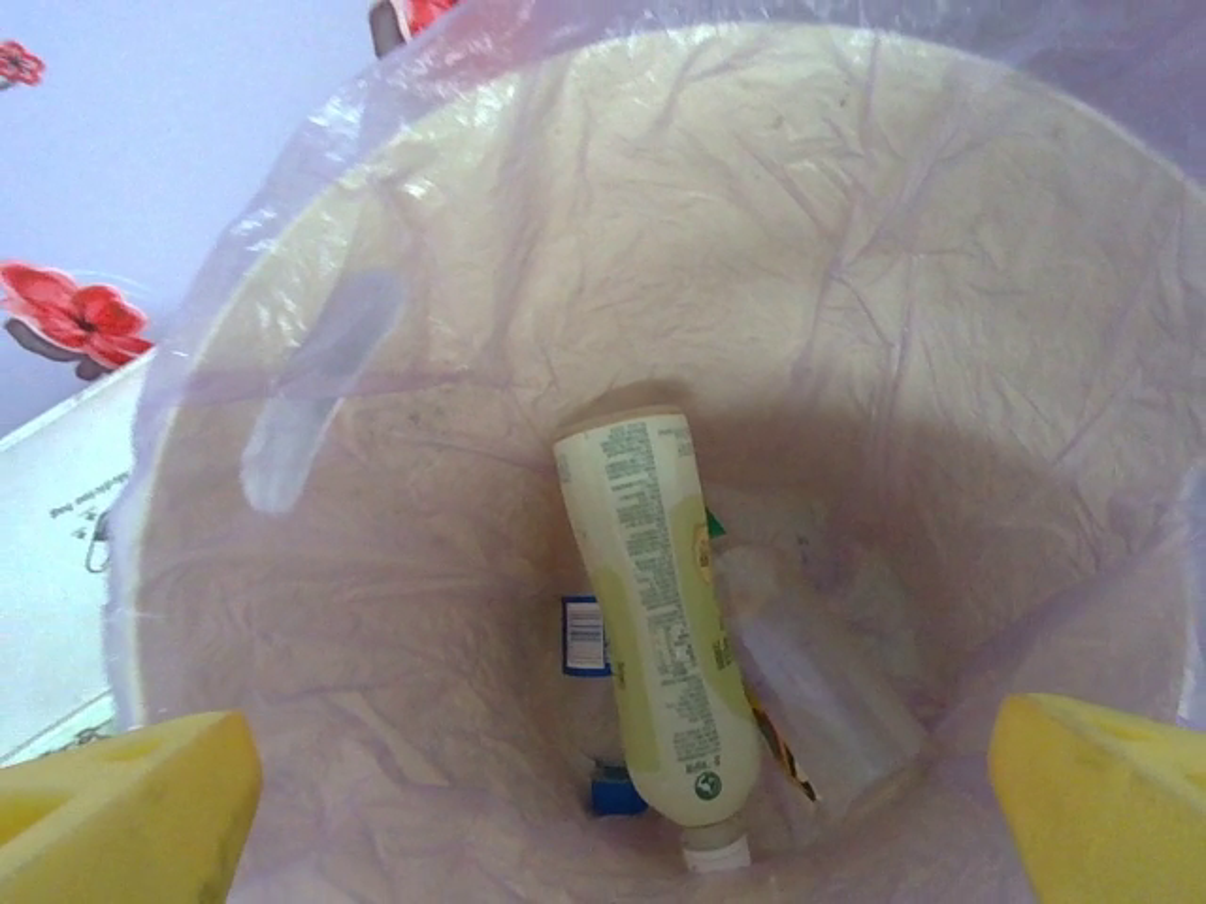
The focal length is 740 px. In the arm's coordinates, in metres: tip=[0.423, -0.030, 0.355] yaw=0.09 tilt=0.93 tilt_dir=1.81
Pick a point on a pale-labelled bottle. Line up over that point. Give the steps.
Pale-labelled bottle: at (660, 624)
Where the gripper would land: (747, 807)
Gap right in the picture ≈ -0.028 m
Gap up in the picture ≈ 0.073 m
Picture right, in the arm's axes = (cos(yaw), sin(yaw)) = (cos(0.09), sin(0.09)) = (0.996, 0.090)
Picture up, in the arm's axes = (-sin(yaw), cos(yaw)) = (-0.090, 0.996)
Move = gap right × picture right + gap up × picture up = -0.028 × (0.996, 0.090) + 0.073 × (-0.090, 0.996) = (-0.034, 0.070) m
New position = tip + move = (0.423, -0.030) + (-0.034, 0.070) = (0.389, 0.040) m
Distance to move = √((-0.034)² + 0.070²) = 0.078 m
Already lined up (within 0.02 m)? 0.078 ≥ 0.02, so no
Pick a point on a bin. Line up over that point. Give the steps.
Bin: at (473, 283)
Where the gripper would land: (747, 807)
Gap right in the picture ≈ -0.071 m
Gap up in the picture ≈ 0.171 m
Picture right, in the arm's axes = (cos(yaw), sin(yaw)) = (cos(0.09), sin(0.09)) = (0.996, 0.090)
Picture up, in the arm's axes = (-sin(yaw), cos(yaw)) = (-0.090, 0.996)
Move = gap right × picture right + gap up × picture up = -0.071 × (0.996, 0.090) + 0.171 × (-0.090, 0.996) = (-0.086, 0.164) m
New position = tip + move = (0.423, -0.030) + (-0.086, 0.164) = (0.337, 0.134) m
Distance to move = √((-0.086)² + 0.164²) = 0.185 m
Already lined up (within 0.02 m)? 0.185 ≥ 0.02, so no
